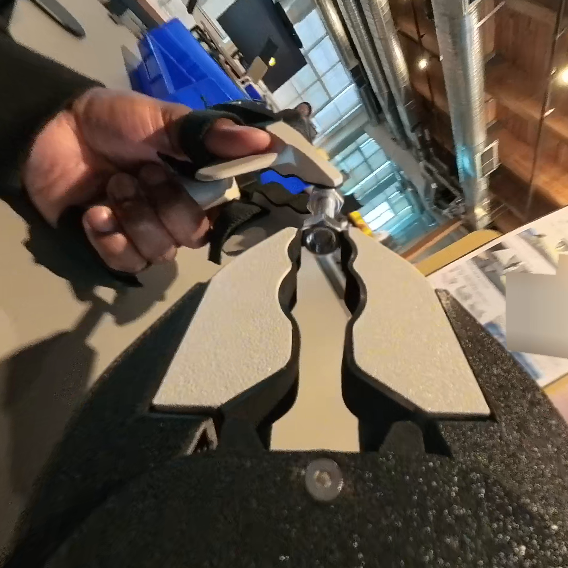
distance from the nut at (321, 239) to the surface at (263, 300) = 5 centimeters.
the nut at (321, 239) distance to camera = 13 centimeters.
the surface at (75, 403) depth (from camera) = 16 centimeters.
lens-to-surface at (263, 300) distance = 9 centimeters.
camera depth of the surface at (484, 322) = 62 centimeters.
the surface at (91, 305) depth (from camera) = 20 centimeters.
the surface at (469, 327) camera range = 8 centimeters.
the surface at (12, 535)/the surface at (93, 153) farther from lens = The surface at (93, 153).
